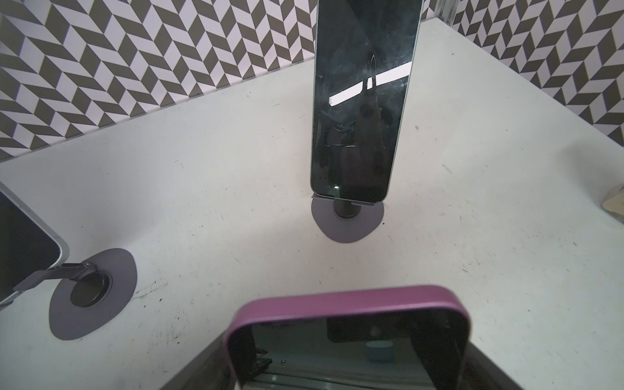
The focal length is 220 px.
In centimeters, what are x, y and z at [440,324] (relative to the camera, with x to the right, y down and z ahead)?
(2.9, 2.9, 6.1)

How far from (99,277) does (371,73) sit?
12.86 inches

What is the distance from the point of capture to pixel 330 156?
187 mm

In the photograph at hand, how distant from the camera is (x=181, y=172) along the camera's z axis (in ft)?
0.99

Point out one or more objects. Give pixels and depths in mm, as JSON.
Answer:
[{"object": "purple-edged phone", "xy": [348, 301], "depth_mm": 61}]

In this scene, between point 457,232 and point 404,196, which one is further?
point 404,196

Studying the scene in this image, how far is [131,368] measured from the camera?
199mm

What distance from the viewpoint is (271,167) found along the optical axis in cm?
29.9

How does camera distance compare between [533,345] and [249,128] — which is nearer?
[533,345]

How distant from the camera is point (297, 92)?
1.213 feet

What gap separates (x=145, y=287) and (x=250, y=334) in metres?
0.25

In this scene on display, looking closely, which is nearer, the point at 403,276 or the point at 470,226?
the point at 403,276

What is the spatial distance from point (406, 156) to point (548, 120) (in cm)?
21.7

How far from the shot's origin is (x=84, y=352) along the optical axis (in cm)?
20.7

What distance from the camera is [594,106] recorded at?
34.8cm

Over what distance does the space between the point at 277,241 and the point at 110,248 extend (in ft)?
0.65

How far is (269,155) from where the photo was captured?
308 mm

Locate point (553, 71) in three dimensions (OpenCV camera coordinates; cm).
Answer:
(37.2, -23.2, 37.6)
